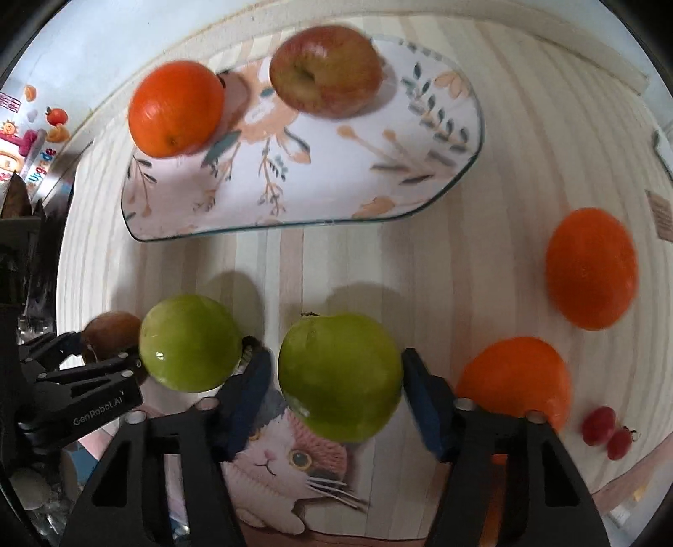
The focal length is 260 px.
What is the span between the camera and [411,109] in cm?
13.3

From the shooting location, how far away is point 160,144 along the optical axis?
4.99 inches

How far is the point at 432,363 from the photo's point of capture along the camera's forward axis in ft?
0.417

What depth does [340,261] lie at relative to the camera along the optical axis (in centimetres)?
14.3

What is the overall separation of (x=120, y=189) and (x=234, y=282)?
216mm

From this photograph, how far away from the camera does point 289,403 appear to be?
0.336 ft

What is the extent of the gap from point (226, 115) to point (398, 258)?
0.581 feet

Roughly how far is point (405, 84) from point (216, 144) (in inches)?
5.73

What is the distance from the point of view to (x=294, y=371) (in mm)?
97

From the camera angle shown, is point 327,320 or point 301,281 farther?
point 301,281

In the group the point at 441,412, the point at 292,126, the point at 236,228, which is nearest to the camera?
the point at 441,412

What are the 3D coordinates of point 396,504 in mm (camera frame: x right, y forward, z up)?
(40, 120, -142)

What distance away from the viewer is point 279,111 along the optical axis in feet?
0.509

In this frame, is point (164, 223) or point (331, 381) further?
point (164, 223)

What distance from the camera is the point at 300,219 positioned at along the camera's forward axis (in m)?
0.121

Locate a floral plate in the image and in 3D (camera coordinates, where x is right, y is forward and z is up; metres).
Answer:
[378, 168], at (0.025, 0.135, 0.066)

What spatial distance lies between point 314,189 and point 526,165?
0.140 m

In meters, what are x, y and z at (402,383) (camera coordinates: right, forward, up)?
(0.029, 0.104, -0.042)
